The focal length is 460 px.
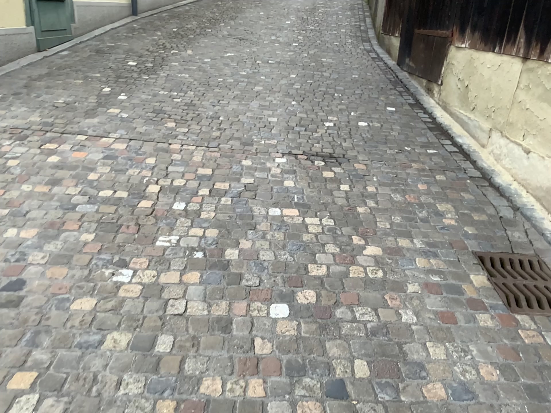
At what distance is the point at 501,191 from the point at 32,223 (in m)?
3.17

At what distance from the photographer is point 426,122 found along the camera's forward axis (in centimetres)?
470

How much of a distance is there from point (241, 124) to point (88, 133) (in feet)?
4.21

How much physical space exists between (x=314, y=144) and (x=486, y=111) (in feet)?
5.17

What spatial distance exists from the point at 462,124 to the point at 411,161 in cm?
130

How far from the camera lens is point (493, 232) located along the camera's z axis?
112 inches

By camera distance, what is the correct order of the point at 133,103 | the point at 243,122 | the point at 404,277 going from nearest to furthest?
the point at 404,277
the point at 243,122
the point at 133,103

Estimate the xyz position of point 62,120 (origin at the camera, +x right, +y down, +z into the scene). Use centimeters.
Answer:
(-181, -75, 397)

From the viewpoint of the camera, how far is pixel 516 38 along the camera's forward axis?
11.8 feet

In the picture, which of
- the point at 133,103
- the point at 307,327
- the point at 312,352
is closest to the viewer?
the point at 312,352

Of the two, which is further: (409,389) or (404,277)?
(404,277)

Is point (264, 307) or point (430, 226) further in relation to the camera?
point (430, 226)

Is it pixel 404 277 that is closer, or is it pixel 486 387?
pixel 486 387

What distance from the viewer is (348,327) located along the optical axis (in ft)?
6.61

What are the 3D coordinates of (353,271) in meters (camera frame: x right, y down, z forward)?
(0.43, 0.33, 2.38)

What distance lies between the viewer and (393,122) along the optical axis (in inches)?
181

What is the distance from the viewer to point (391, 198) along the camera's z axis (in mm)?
3121

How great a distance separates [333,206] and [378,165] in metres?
0.83

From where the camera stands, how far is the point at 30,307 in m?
1.99

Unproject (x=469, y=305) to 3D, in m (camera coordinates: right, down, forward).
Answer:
(0.95, 0.47, 2.19)

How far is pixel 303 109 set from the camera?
15.1ft

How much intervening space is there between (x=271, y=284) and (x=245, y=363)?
0.51 m

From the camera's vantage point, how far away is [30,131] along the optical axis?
12.3 feet
